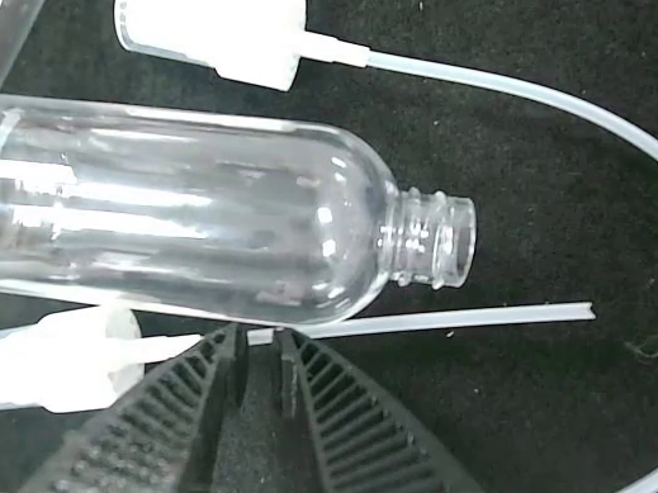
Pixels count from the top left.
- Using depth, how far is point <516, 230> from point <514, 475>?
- About 6.5 centimetres.
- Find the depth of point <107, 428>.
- About 9.4 centimetres.
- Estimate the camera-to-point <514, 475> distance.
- About 15.4 centimetres.
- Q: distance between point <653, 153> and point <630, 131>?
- About 0.8 centimetres.
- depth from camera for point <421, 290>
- About 15.6 centimetres.
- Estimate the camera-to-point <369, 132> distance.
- About 15.9 centimetres.
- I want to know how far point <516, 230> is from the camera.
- About 15.7 centimetres.
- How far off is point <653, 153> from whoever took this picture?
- About 15.6 centimetres.
